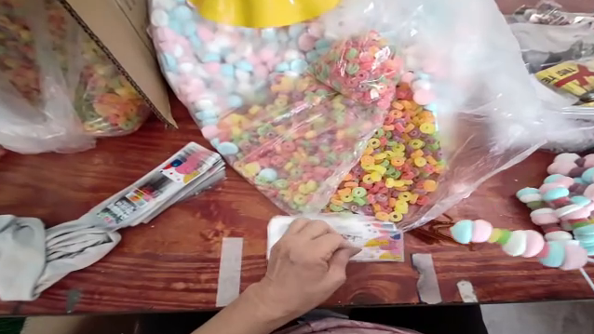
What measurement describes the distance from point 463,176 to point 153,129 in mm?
458

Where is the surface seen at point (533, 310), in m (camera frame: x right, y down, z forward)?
(0.706, 0.567, 0.750)

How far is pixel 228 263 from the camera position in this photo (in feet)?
1.100

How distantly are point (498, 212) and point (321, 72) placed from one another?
0.335 metres

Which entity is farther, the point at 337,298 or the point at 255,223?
the point at 255,223

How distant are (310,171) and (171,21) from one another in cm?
34.5

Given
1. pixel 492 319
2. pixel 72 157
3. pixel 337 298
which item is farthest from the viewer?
pixel 492 319

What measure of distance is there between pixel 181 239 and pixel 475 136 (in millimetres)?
380

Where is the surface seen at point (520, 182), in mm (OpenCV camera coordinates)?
(312, 30, 386)

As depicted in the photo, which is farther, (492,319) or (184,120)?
(492,319)

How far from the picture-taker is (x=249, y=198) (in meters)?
0.394

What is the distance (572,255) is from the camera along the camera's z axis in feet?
0.667

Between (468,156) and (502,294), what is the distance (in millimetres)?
211

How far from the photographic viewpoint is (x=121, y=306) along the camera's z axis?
31.2 cm

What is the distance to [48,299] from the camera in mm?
330

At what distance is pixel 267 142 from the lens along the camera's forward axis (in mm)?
413

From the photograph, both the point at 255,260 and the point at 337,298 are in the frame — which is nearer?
the point at 337,298

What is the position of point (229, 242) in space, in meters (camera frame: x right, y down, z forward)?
(-0.083, 0.125, 0.353)

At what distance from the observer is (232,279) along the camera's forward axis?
323mm

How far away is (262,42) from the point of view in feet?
1.579

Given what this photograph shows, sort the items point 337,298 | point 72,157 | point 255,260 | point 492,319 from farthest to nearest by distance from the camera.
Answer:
point 492,319 > point 72,157 > point 255,260 > point 337,298

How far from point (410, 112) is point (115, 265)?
449 millimetres

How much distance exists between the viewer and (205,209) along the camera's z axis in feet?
1.270
